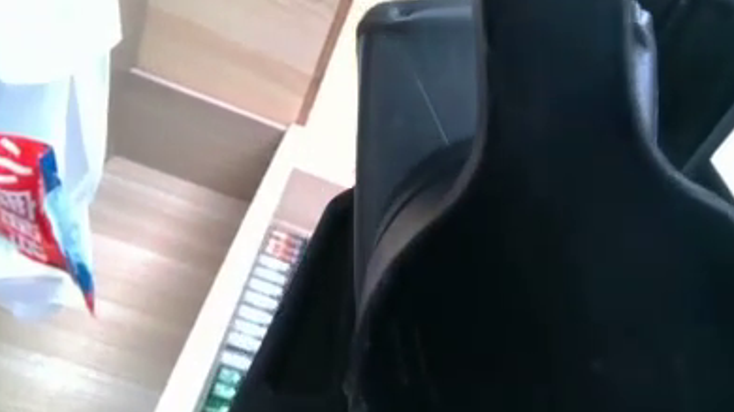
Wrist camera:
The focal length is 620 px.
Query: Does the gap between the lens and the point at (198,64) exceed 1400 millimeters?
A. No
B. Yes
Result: A
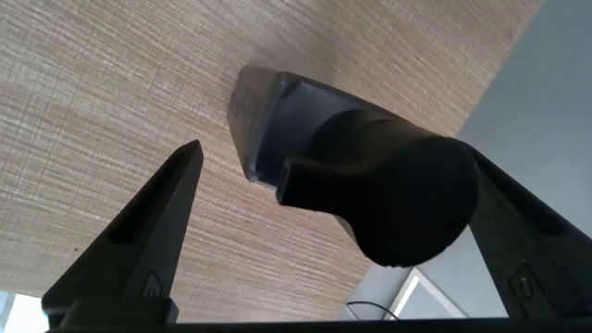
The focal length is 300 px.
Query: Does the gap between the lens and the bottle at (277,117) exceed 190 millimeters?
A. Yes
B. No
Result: B
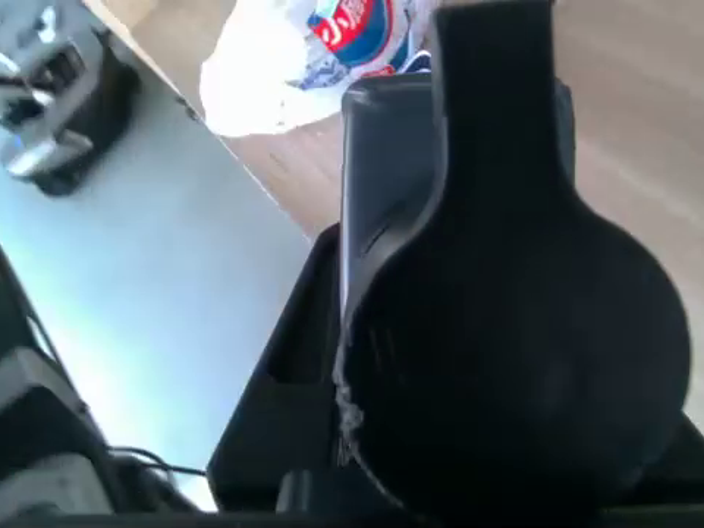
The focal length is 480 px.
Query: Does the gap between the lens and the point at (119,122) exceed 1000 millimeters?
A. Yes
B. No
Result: A
